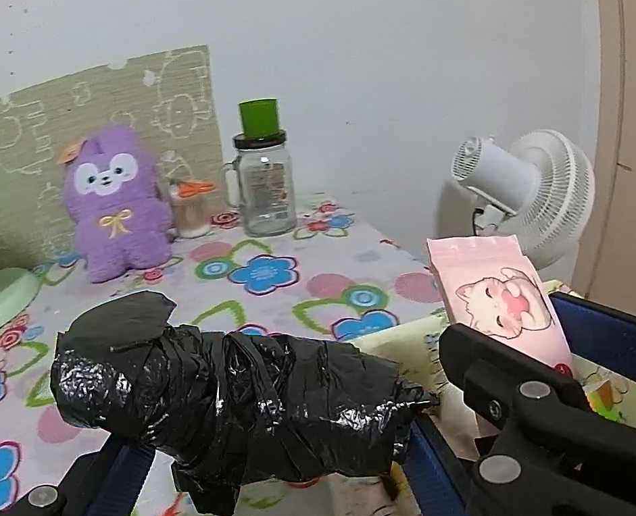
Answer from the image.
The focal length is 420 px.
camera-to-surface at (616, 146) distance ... 0.922 m
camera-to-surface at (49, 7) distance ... 0.434 m
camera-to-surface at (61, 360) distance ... 0.080 m
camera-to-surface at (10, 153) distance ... 0.493 m
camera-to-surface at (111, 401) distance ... 0.079 m
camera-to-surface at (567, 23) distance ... 0.821 m
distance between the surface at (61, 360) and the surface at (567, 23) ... 1.226 m
